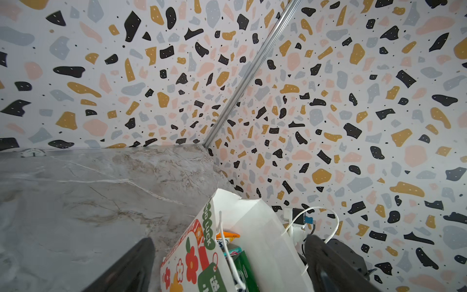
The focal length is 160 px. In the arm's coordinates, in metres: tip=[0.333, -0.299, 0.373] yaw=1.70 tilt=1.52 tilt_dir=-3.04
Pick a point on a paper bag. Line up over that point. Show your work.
Paper bag: at (255, 227)
Spot straight below the gripper: below the picture
Error right in the picture ≈ 0.173 m
Error up in the picture ≈ 0.185 m
Picture right, in the arm's axes = (cos(yaw), sin(yaw)) = (cos(1.70), sin(1.70)) = (-0.129, 0.992)
Picture up, in the arm's axes = (-sin(yaw), cos(yaw)) = (-0.992, -0.129)
Move = error right × picture right + error up × picture up = 0.173 × (-0.129, 0.992) + 0.185 × (-0.992, -0.129) = (-0.206, 0.148) m
Target = tip + move = (0.333, -0.299) + (-0.206, 0.148) = (0.127, -0.151) m
Distance to move = √((-0.206)² + 0.148²) = 0.254 m
Lined up before moving (within 0.02 m)? 0.254 ≥ 0.02, so no
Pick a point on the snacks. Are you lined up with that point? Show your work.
Snacks: at (244, 264)
Spot straight below the gripper: below the picture
Error right in the picture ≈ 0.187 m
Error up in the picture ≈ 0.145 m
Picture right, in the arm's axes = (cos(yaw), sin(yaw)) = (cos(1.70), sin(1.70)) = (-0.129, 0.992)
Picture up, in the arm's axes = (-sin(yaw), cos(yaw)) = (-0.992, -0.129)
Move = error right × picture right + error up × picture up = 0.187 × (-0.129, 0.992) + 0.145 × (-0.992, -0.129) = (-0.168, 0.167) m
Target = tip + move = (0.333, -0.299) + (-0.168, 0.167) = (0.165, -0.132) m
Distance to move = √((-0.168)² + 0.167²) = 0.237 m
Lined up (within 0.02 m)? 0.237 ≥ 0.02, so no
